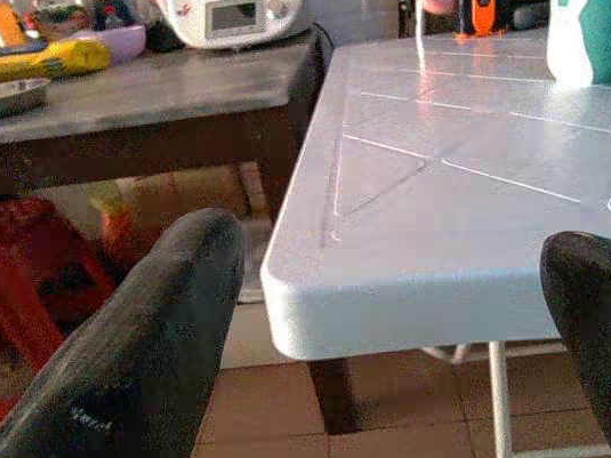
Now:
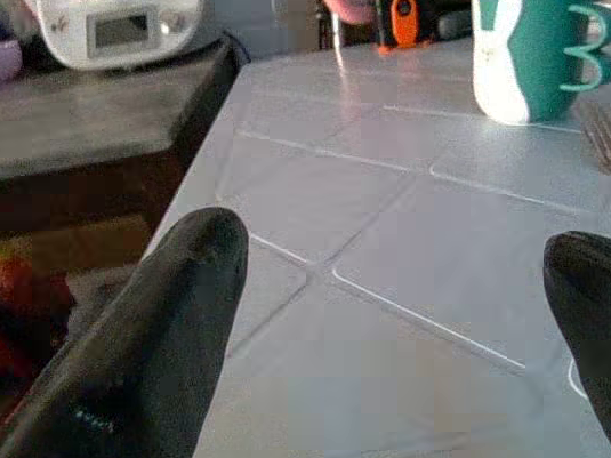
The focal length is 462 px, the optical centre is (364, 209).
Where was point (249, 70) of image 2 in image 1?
[344, 50]
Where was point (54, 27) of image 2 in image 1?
[179, 12]
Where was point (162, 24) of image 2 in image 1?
[268, 11]
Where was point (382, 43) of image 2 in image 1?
[461, 31]
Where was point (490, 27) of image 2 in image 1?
[565, 4]
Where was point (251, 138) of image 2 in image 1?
[359, 94]
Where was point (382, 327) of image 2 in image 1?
[481, 186]
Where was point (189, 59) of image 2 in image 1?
[286, 43]
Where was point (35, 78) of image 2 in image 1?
[154, 57]
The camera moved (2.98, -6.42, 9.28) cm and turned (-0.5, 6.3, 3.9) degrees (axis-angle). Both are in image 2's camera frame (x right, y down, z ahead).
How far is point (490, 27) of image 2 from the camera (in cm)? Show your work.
Match in image 1: (565, 4)
Lens distortion: small
With the camera's turn undone = (565, 4) rotated by (0.5, -6.3, -3.9) degrees = (494, -4)
Parallax in y = -4 - 27 = -31 px
Pixels from centre = -4 - 209 = -213 px
Depth = (focal length · move down - pixels from centre · move ahead) / parallax = (462 · (-6.42) - (-213) · 9.28) / (-31) = (-2966.04 - (-1976.64)) / (-31) = -989.4 / (-31) = 31.9 cm
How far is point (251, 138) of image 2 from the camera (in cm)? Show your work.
Match in image 1: (359, 94)
Lens distortion: small
With the camera's turn undone = (359, 94) rotated by (0.5, -6.3, -3.9) degrees = (300, 91)
Parallax in x = 300 - 251 = 49 px
Pixels from centre = 300 - 364 = -64 px
Depth = (focal length · move right - pixels from centre · move ahead) / parallax = (462 · 2.98 - (-64) · 9.28) / 49 = (1376.76 - (-593.92)) / 49 = 1970.68 / 49 = 40.2 cm
